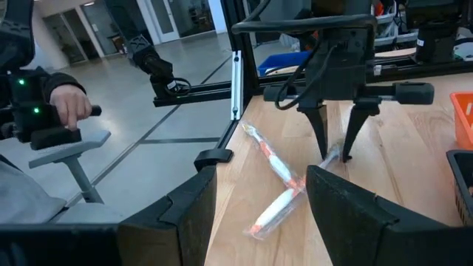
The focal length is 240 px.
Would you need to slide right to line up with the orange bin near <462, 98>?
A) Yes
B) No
A
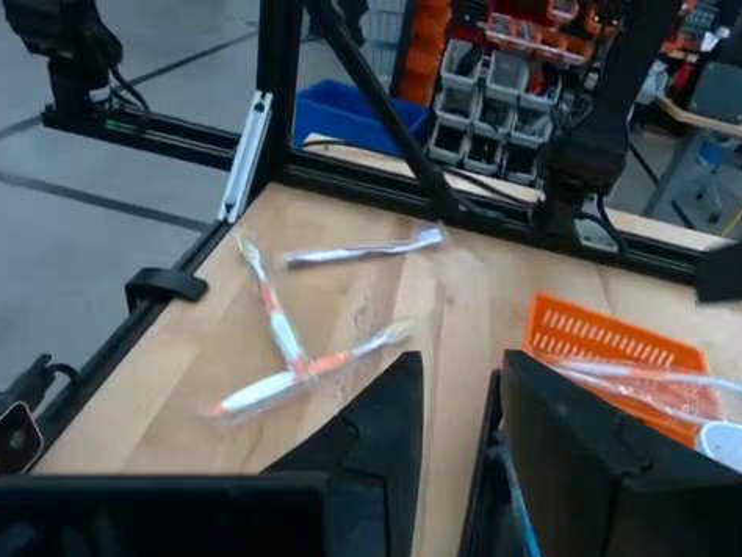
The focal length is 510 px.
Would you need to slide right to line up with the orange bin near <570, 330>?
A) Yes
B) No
A
